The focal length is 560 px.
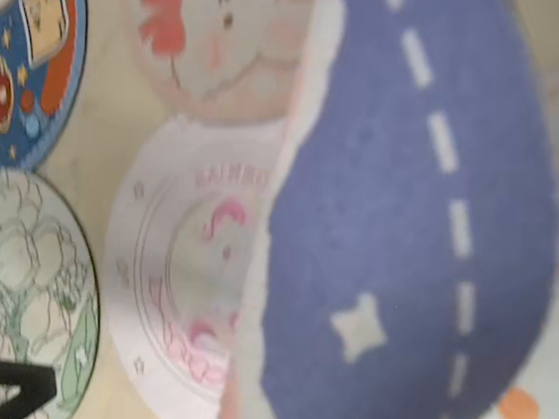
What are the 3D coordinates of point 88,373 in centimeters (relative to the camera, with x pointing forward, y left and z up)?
(33.5, 12.3, -9.8)

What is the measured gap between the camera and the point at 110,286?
0.333 m

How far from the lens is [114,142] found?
341 millimetres

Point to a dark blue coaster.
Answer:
[397, 228]

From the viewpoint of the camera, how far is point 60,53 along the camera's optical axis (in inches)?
14.39

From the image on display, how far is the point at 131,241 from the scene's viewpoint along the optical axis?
1.076 feet

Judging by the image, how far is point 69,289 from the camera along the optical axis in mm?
348

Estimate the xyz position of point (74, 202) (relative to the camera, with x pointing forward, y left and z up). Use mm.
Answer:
(354, 134, 3)

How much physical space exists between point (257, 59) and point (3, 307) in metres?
0.243

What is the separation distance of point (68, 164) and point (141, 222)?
0.074 m

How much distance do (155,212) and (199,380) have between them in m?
0.094

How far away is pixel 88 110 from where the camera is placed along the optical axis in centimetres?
35.3

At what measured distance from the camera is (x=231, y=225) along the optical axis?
298 millimetres

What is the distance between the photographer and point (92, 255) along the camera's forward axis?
1.127 ft

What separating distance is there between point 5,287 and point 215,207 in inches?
7.25
